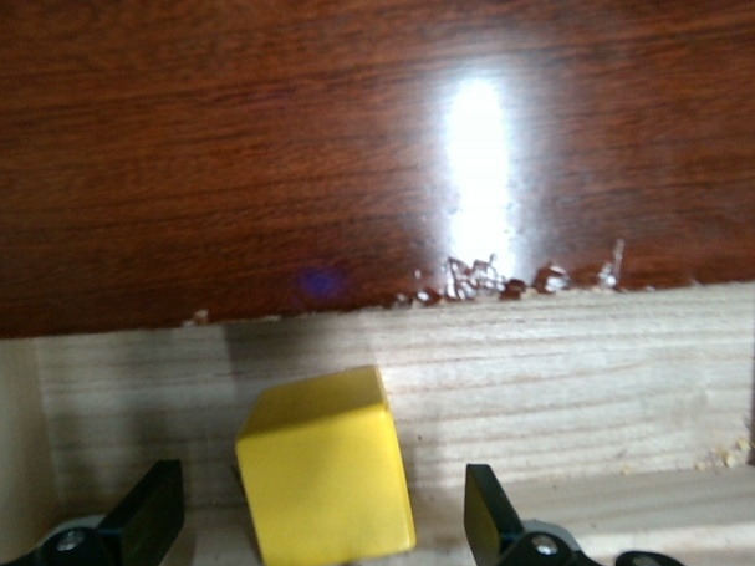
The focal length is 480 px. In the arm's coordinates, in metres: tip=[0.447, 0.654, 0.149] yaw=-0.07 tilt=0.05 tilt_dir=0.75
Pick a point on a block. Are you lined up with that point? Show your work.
Block: pixel (324, 484)
Where the gripper would land: (328, 475)
Error right in the picture ≈ -0.001 m
Error up in the picture ≈ 0.005 m
Picture right, in the arm's axes = (cos(yaw), sin(yaw)) = (cos(-0.07), sin(-0.07)) = (0.998, -0.070)
Picture up, in the arm's axes = (-sin(yaw), cos(yaw)) = (0.070, 0.998)
Move = error right × picture right + error up × picture up = -0.001 × (0.998, -0.070) + 0.005 × (0.070, 0.998) = (-0.001, 0.005) m
Target = tip + move = (0.447, 0.654) + (-0.001, 0.005) = (0.446, 0.659) m
Distance to move = √((-0.001)² + 0.005²) = 0.005 m
Lined up (within 0.02 m)? 0.005 < 0.02, so yes
